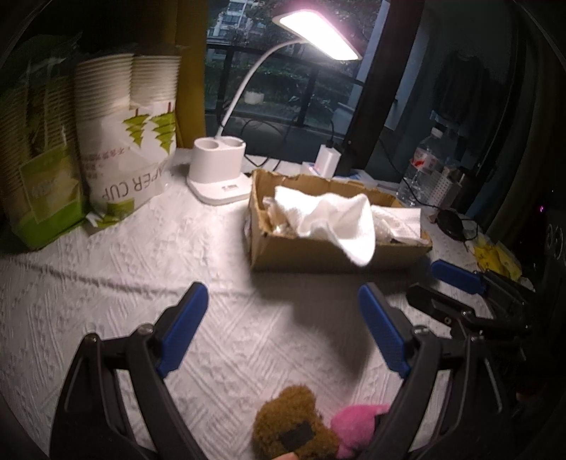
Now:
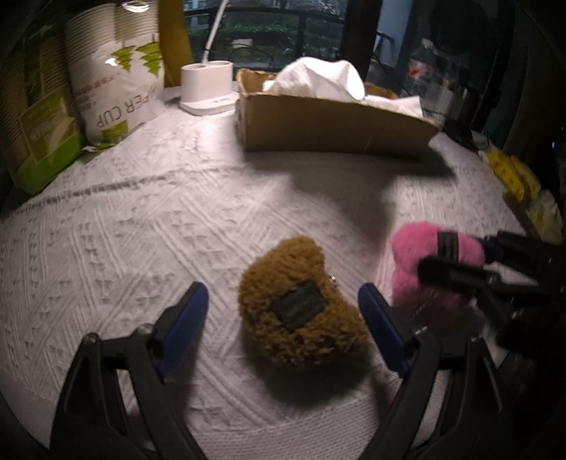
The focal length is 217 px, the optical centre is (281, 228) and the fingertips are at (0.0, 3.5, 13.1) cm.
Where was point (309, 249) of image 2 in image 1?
[306, 400]
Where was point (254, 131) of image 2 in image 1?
[264, 260]
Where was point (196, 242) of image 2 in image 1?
[213, 372]
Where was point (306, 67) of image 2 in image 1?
[323, 203]
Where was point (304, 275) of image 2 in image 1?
[301, 419]
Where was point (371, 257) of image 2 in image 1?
[349, 385]
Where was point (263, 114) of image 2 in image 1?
[274, 250]
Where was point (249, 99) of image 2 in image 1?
[265, 237]
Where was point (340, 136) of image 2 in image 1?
[340, 264]
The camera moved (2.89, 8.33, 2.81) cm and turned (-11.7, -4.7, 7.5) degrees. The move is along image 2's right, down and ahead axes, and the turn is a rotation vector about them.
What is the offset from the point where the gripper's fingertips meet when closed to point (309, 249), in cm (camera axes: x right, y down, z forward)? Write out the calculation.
Match in image 1: (306, 400)
Lens distortion: too large to triangulate
Depth ≈ 11.3 cm
Right of the camera = (x - centre x) · depth / focal length = (309 - 281) · 11.3 / 217 = 1.5 cm
Down from the camera = (y - centre y) · depth / focal length = (249 - 228) · 11.3 / 217 = 1.1 cm
From the fingertips = (right, down, depth) - fingertips = (1.5, 1.1, 11.3) - (0.0, 3.5, 13.1) = (1.5, -2.4, -1.8) cm
Would the fingertips close on that exact spot? no
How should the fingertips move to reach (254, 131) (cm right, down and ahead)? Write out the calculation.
Match in image 1: (264, 260)
Lens distortion: too large to triangulate
Depth ≈ 19.9 cm
Right of the camera ≈ -2.7 cm
Down from the camera ≈ -9.6 cm
From the fingertips = (right, down, depth) - fingertips = (-2.7, -9.6, 19.9) - (0.0, 3.5, 13.1) = (-2.7, -13.1, 6.8) cm
Would the fingertips close on that exact spot? no
